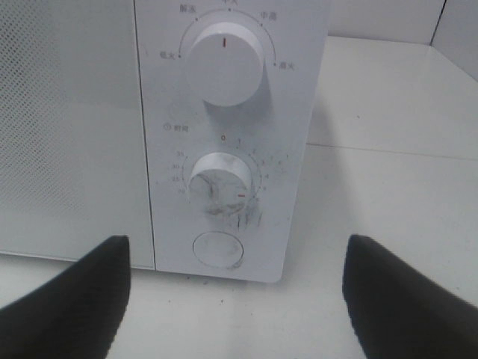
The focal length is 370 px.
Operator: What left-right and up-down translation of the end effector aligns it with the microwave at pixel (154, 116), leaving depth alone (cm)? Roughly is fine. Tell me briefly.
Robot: 5 cm left and 2 cm up should do it.
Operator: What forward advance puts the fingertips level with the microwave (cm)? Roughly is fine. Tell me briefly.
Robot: 11 cm.
